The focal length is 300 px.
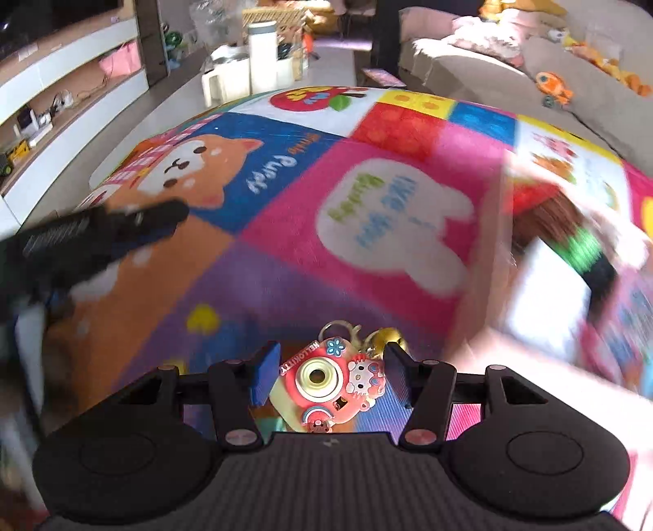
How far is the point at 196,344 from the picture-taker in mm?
179

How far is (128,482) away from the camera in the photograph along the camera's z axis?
3.6 centimetres

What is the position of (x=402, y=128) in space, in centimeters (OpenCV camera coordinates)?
(8.8, -18.1, 33.8)

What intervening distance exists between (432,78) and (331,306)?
139.2 centimetres

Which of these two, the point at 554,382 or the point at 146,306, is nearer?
the point at 554,382

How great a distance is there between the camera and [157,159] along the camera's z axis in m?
0.313

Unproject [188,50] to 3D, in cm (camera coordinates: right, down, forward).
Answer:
(-163.6, -258.0, 248.2)

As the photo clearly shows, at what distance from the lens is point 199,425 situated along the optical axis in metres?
0.149

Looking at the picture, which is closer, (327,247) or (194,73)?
(327,247)

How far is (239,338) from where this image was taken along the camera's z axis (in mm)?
184

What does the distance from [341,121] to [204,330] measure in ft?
0.984

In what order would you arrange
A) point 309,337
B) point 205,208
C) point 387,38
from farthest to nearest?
point 387,38, point 205,208, point 309,337

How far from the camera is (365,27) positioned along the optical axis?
2.766 meters

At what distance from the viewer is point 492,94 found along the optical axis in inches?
31.69

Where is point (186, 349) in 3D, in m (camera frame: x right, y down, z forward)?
(-0.093, 0.047, 0.175)

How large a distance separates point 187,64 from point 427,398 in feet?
11.519

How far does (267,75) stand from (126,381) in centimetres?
68.4

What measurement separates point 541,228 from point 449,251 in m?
0.079

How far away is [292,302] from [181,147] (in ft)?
0.869

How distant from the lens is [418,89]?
4.170ft

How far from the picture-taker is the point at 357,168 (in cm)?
29.2

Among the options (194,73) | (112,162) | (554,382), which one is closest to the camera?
(554,382)
